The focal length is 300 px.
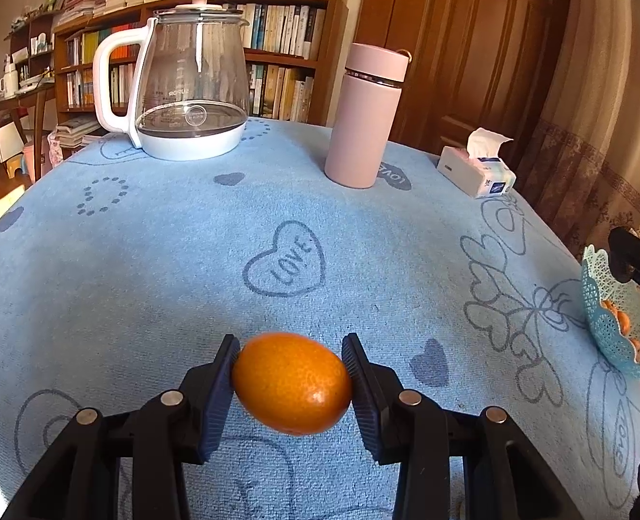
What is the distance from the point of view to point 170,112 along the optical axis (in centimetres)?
26.7

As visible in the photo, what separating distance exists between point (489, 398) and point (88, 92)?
193.6 centimetres

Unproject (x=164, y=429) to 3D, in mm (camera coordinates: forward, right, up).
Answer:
(57, -37, -42)

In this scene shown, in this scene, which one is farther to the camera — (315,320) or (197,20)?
(197,20)

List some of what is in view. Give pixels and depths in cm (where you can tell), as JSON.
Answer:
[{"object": "pink thermos", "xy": [364, 116], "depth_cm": 28.0}, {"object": "glass kettle", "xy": [190, 87]}, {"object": "wooden bookshelf", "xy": [284, 44], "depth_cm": 85.8}, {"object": "small oval orange fruit", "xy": [291, 389], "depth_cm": 8.6}]

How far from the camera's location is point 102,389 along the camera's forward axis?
0.11 meters

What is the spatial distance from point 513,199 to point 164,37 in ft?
1.91

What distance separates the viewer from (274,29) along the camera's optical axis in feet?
2.71

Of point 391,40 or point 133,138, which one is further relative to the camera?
point 391,40

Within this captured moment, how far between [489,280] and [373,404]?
0.24 meters

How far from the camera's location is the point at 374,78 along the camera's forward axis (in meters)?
0.25

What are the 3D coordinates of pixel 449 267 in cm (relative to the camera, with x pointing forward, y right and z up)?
(25.6, 12.0, -0.6)

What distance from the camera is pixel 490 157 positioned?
418 mm

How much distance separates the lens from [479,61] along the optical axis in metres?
0.85

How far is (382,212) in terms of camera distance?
0.30 metres

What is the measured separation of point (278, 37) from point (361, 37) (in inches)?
12.89

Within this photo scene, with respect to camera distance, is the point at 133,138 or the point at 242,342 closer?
the point at 242,342

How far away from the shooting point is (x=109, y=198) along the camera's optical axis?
0.707 ft
